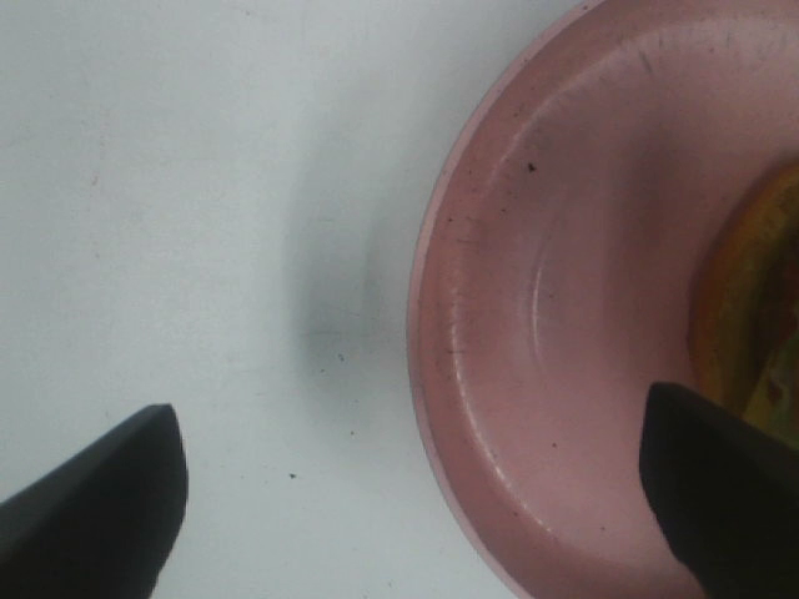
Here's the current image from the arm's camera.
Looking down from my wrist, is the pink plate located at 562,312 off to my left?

No.

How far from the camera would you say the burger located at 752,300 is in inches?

7.3 inches.

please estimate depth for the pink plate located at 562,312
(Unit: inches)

7.5 inches.

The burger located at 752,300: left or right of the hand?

Right.

